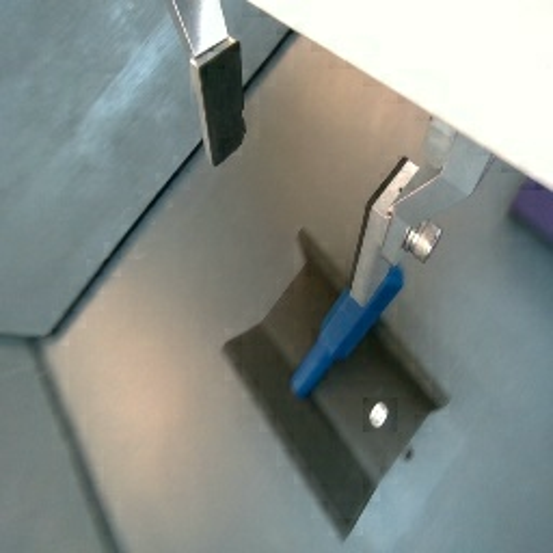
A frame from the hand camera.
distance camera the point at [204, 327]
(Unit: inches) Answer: 11.4 in.
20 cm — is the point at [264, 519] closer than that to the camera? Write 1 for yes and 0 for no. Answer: 0
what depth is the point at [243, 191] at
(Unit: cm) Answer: 31.2 cm.
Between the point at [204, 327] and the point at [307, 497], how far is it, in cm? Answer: 13.0 cm.
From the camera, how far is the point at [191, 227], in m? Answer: 0.317 m.
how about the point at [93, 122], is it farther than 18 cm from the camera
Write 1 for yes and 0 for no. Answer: 1
